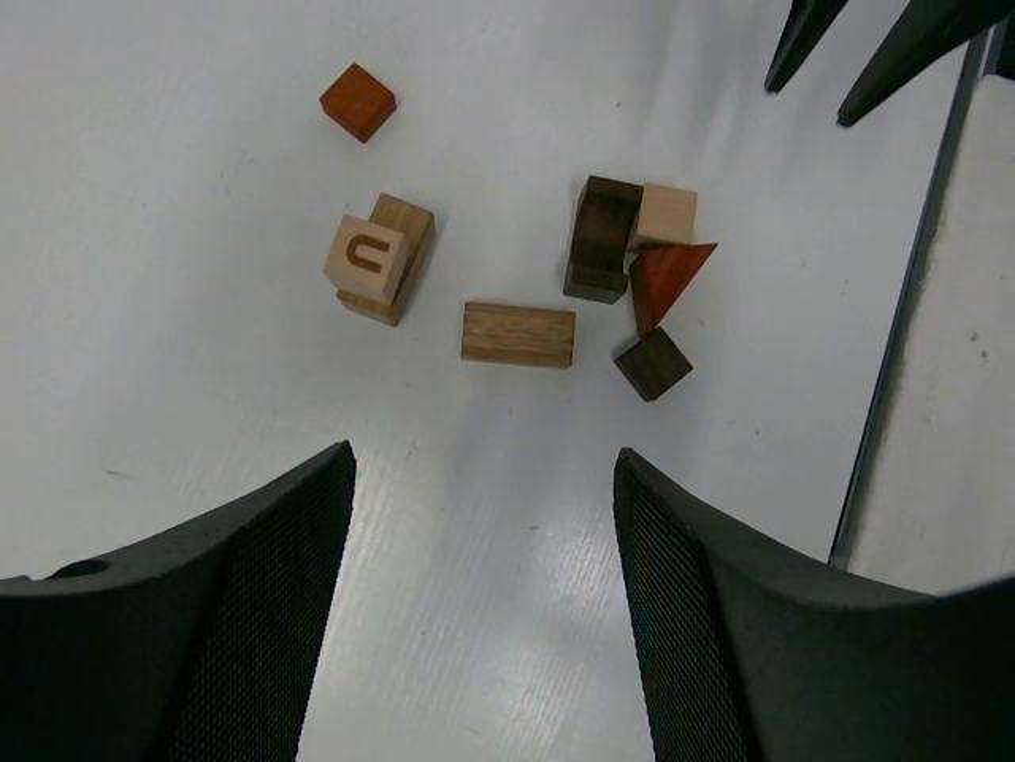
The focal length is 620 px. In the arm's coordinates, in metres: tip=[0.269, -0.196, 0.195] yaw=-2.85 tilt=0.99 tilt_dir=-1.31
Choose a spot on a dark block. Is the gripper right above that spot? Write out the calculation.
Dark block: pixel (654, 364)
Going straight down, the gripper lands at: (477, 456)
Error right in the picture: about 0.094 m
Error up in the picture: about 0.051 m
Picture right, in the arm's axes = (cos(yaw), sin(yaw)) = (cos(-2.85), sin(-2.85)) = (-0.958, -0.287)
Picture up, in the arm's axes = (-sin(yaw), cos(yaw)) = (0.287, -0.958)
Move = error right * picture right + error up * picture up = 0.094 * (-0.958, -0.287) + 0.051 * (0.287, -0.958) = (-0.075, -0.076) m
New position = tip + move = (0.269, -0.196) + (-0.075, -0.076) = (0.194, -0.272) m
Distance to move = sqrt((-0.075)^2 + (-0.076)^2) = 0.107 m
Lined up (within 0.02 m)? 0.107 >= 0.02, so no
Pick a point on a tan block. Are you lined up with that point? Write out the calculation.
Tan block: pixel (368, 257)
Going straight down, the gripper lands at: (477, 456)
Error right in the picture: about -0.051 m
Error up in the picture: about 0.090 m
Picture right, in the arm's axes = (cos(yaw), sin(yaw)) = (cos(-2.85), sin(-2.85)) = (-0.958, -0.287)
Picture up, in the arm's axes = (-sin(yaw), cos(yaw)) = (0.287, -0.958)
Move = error right * picture right + error up * picture up = -0.051 * (-0.958, -0.287) + 0.090 * (0.287, -0.958) = (0.075, -0.072) m
New position = tip + move = (0.269, -0.196) + (0.075, -0.072) = (0.344, -0.268) m
Distance to move = sqrt(0.075^2 + (-0.072)^2) = 0.104 m
Lined up (within 0.02 m)? 0.104 >= 0.02, so no
